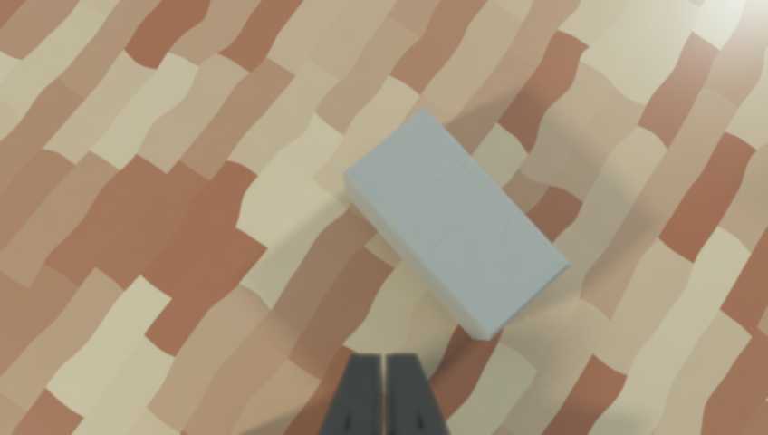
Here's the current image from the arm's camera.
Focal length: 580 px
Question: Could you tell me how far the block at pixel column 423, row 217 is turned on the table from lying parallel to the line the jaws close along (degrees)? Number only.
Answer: 49

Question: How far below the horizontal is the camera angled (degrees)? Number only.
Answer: 79

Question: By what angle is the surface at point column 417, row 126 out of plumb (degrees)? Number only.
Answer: 90

